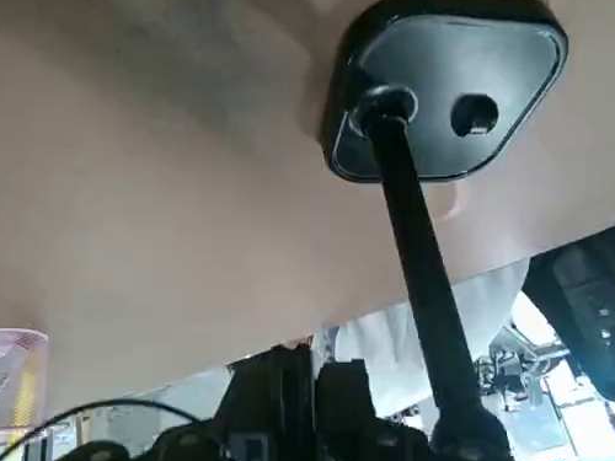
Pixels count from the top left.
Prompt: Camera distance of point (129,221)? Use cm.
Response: 34.0 cm

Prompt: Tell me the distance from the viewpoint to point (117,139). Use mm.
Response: 265 mm

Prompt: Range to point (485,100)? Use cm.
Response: 26.4 cm

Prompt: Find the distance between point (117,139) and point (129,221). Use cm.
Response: 9.0 cm

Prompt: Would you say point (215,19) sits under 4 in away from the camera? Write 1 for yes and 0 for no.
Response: 0

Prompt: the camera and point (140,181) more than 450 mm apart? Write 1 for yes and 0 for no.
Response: 0

